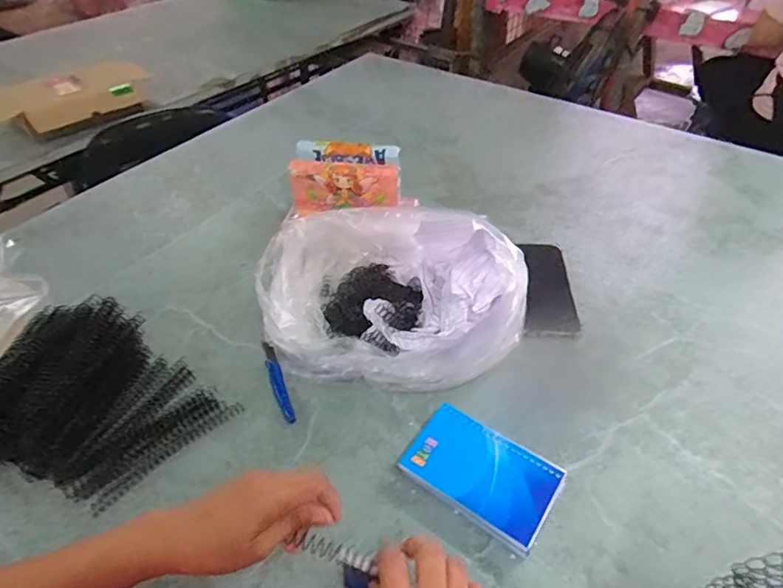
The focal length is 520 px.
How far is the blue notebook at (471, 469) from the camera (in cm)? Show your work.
Edge pixels: (421, 429), (547, 517)
True size ≈ 14.2 cm
Apparent size = √((547 - 421)² + (517 - 429)²) = 154 px
Depth = focal length · true size / apparent size = 520 · 14.2 / 154 = 47.9 cm
